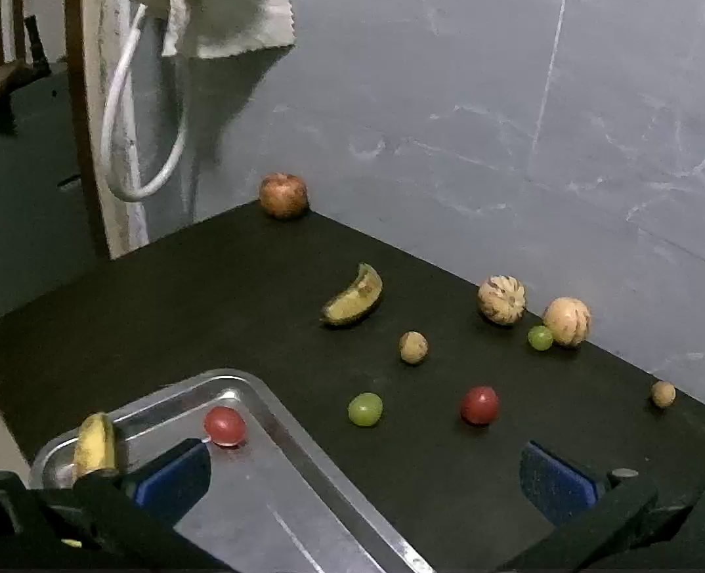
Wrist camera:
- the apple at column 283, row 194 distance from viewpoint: 0.63 m.
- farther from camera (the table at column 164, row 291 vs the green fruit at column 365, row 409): The table.
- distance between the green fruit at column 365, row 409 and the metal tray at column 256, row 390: 0.09 m.
